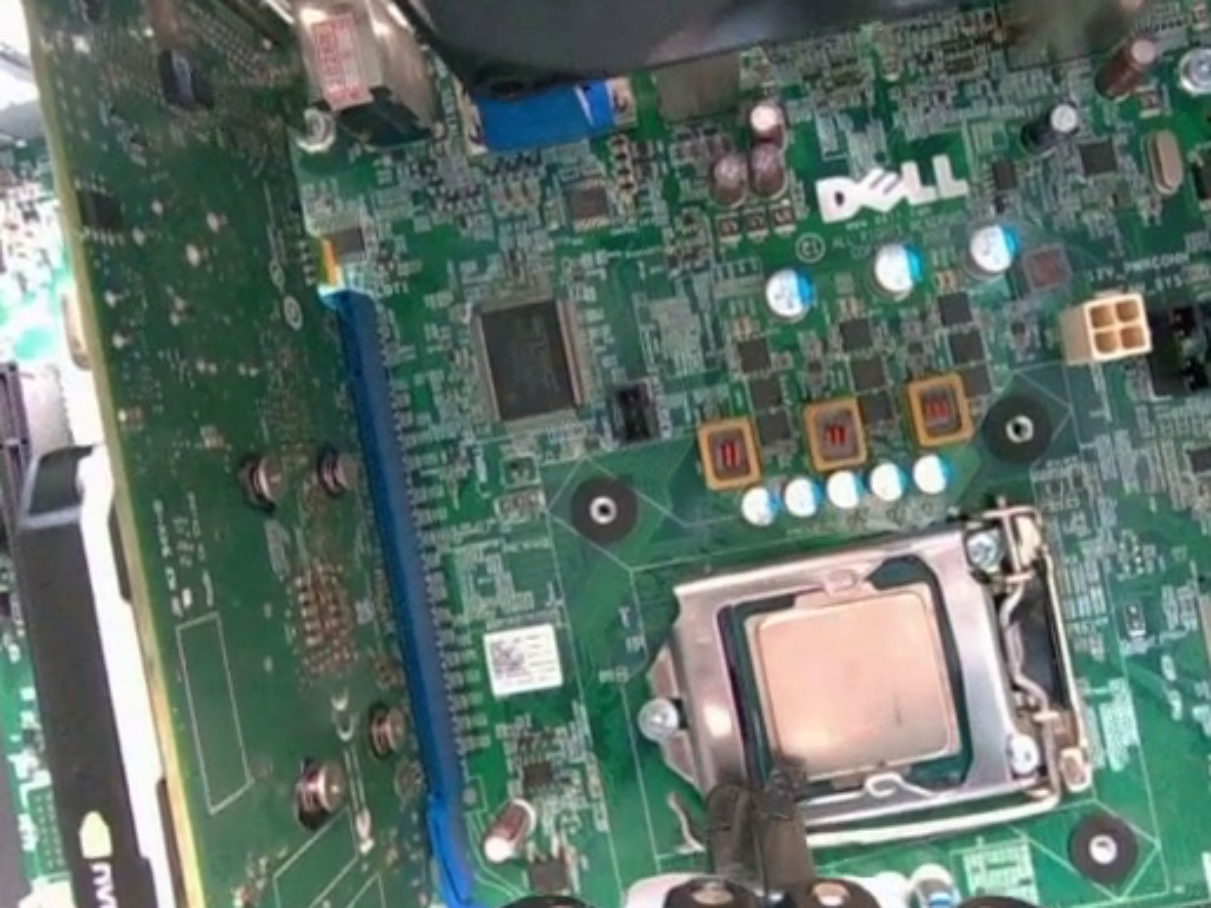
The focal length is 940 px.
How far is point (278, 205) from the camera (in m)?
0.145
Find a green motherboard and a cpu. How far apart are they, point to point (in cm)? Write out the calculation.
Green motherboard: pixel (930, 292), depth ≈ 16.5 cm
Cpu: pixel (857, 685), depth ≈ 15.9 cm
Offset in the image plane ≈ 6.9 cm
Depth offset = 16.5 − 15.9 = 0.6 cm
Total distance = √(offset in the image plane² + depth offset²) = √(6.9² + 0.6²) = 6.9 cm
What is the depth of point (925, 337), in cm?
16.5
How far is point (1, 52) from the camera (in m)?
0.146
